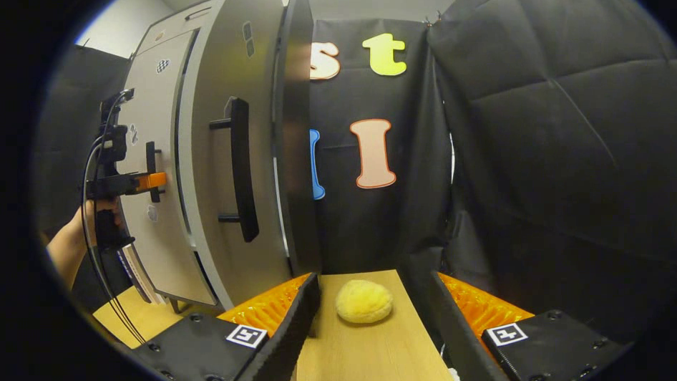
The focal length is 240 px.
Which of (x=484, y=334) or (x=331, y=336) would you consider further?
(x=331, y=336)

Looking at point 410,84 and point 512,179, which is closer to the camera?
point 512,179

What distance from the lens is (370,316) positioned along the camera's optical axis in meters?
0.342

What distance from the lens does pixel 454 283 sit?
111 mm

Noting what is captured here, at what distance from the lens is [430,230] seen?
748 mm

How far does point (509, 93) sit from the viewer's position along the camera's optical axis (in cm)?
37.3

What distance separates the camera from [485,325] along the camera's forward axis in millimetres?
68

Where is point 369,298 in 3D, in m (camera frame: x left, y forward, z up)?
(-0.046, 0.350, -0.210)

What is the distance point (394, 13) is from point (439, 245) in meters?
1.058

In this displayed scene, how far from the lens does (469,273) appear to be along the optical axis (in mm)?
634

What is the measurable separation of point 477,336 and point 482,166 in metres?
0.620

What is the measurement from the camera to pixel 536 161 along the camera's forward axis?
35.1cm

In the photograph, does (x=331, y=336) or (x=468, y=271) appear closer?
(x=331, y=336)

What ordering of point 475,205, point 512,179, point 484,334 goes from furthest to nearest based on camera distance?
point 475,205, point 512,179, point 484,334

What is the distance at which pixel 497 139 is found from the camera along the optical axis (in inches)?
18.14

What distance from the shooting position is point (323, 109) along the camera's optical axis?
2.249 feet

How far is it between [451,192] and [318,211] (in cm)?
45.6

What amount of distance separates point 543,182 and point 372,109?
0.552m

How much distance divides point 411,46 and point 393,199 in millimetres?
640

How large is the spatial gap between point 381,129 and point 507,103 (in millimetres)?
397

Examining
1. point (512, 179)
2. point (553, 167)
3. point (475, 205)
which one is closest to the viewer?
point (553, 167)

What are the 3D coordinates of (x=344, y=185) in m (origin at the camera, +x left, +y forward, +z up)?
(-0.019, 0.724, 0.016)

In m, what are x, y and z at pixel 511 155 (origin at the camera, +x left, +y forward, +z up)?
(-0.406, 0.428, 0.093)
